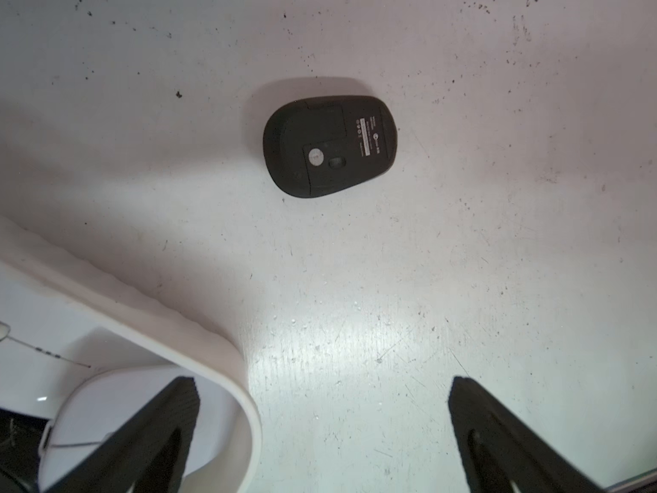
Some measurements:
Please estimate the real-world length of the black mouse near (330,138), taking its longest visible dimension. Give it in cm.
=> 9.2 centimeters
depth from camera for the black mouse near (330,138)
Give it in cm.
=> 18.6 centimeters
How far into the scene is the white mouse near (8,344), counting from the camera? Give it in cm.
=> 13.5 centimeters
